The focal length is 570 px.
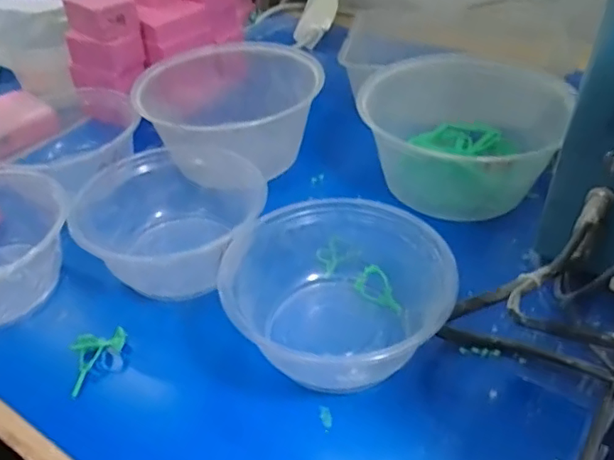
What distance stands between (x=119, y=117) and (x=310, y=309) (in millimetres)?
294

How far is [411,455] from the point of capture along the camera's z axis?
1.015 feet

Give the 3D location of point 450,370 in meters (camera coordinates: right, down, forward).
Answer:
(0.087, 0.086, 0.350)

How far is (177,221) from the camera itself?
17.74 inches

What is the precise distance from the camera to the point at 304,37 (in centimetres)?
69.2

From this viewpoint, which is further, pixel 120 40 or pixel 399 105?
pixel 120 40

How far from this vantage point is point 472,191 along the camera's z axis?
425 mm

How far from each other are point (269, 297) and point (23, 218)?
218 mm

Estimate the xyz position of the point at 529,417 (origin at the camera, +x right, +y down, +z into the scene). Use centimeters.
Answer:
(12.4, 10.5, 32.3)

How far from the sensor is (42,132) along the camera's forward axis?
59.6 centimetres

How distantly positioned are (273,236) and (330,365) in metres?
0.10

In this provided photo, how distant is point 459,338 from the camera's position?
359 millimetres

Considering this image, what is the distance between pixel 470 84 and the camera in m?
0.53

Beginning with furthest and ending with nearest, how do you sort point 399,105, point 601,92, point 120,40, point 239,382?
point 120,40
point 399,105
point 239,382
point 601,92

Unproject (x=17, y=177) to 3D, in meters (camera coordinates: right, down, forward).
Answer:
(-0.221, -0.040, 0.426)

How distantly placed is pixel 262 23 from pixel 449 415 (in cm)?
63.3

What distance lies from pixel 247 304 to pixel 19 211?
0.21m

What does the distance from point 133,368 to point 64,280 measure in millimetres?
100

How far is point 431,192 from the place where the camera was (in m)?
0.45

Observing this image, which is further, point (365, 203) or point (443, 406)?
point (365, 203)

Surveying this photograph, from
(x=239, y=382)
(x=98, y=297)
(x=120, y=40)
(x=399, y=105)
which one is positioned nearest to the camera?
(x=239, y=382)

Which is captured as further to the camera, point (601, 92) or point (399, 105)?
point (399, 105)

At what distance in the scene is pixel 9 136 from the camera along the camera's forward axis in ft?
1.85
